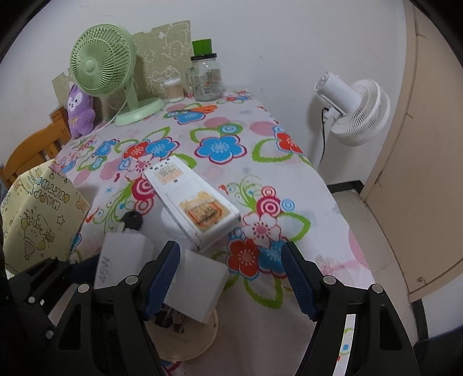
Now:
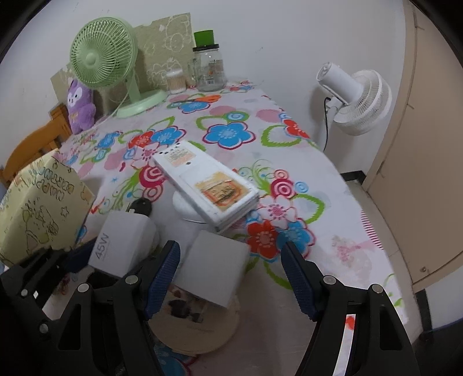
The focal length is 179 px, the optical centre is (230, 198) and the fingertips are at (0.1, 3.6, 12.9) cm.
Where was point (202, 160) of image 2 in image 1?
[189, 178]
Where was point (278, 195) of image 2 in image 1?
[264, 213]
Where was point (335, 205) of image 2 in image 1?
[322, 224]
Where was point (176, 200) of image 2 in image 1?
[164, 216]
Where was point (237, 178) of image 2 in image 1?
[219, 199]
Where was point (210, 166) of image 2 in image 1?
[195, 185]
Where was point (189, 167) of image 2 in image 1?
[176, 185]
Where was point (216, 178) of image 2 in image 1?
[199, 198]
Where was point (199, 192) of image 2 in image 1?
[183, 212]
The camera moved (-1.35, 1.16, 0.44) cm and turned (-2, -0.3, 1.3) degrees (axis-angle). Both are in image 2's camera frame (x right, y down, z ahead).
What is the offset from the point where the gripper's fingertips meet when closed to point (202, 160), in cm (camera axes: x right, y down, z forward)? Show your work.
Same point in image 1: (189, 178)
Lens distortion: small
Without the rotation = (189, 178) rotated by (2, 0.3, -1.3) degrees = (189, 173)
Disparity in x = 189 - 202 = -13 px
Pixels from centre = 189 - 230 = -41 px
Depth = (focal length * move right - pixels from centre * move ahead) / disparity = (179 * (-1.35) - (-41) * 0.44) / (-13) = (-241.65 - (-18.04)) / (-13) = -223.61 / (-13) = 17.2 cm
Right of the camera = (x - centre x) * depth / focal length = (202 - 230) * 17.2 / 179 = -2.7 cm
Down from the camera = (y - centre y) * depth / focal length = (160 - 198) * 17.2 / 179 = -3.7 cm
From the fingertips = (right, down, depth) - fingertips = (-2.7, -3.7, 17.2) - (0.1, 3.6, 12.9) = (-2.8, -7.3, 4.3) cm
Between the fingers? no
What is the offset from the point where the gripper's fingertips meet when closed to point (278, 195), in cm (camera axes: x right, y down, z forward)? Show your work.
Same point in image 1: (264, 213)
Lens distortion: too large to triangulate
Depth by eye ~ 18.2 cm
Right of the camera ~ 5.1 cm
Down from the camera ~ -0.3 cm
From the fingertips = (right, down, depth) - fingertips = (5.1, -0.3, 18.2) - (0.1, 3.6, 12.9) = (5.0, -3.9, 5.3) cm
Between the fingers? no
